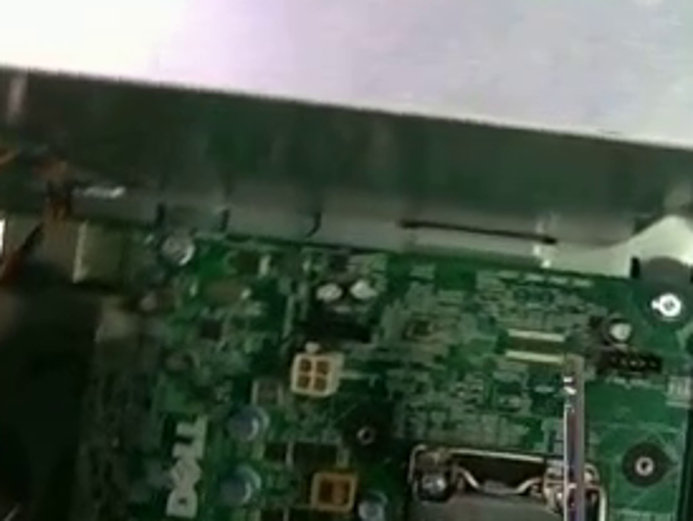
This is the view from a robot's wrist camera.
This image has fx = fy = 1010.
closest to lens, the point at (631,92) or the point at (84,281) = point at (631,92)
the point at (383,44) → the point at (651,509) length (cm) = 17.5
Euclidean the point at (274,223)–the point at (110,8) (cm) = 15.1
the point at (110,8) vs the point at (651,509) farther = point at (651,509)
the point at (13,370) depth (from camera) (cm) = 20.2
the point at (383,44) camera range (cm) = 13.1
